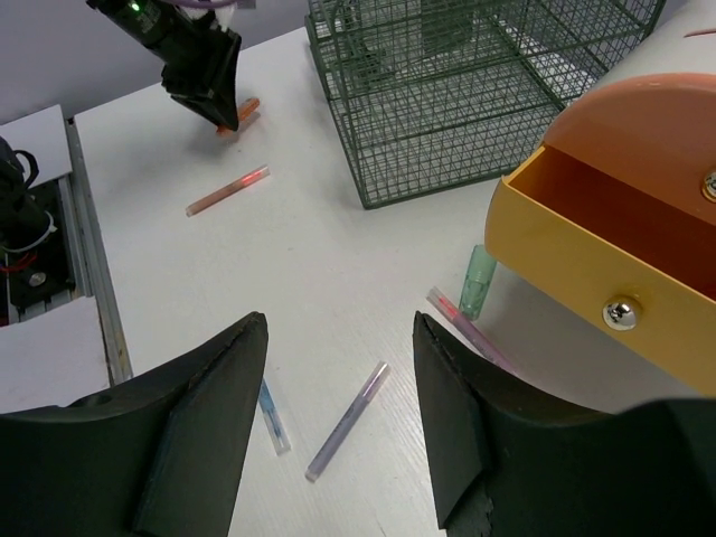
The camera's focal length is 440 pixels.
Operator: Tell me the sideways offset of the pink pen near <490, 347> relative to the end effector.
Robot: 13.1 cm right
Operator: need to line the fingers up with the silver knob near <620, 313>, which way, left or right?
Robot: Right
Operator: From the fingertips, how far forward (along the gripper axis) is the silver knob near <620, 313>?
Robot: Approx. 7.4 cm
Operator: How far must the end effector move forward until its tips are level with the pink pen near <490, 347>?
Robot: Approx. 12.8 cm
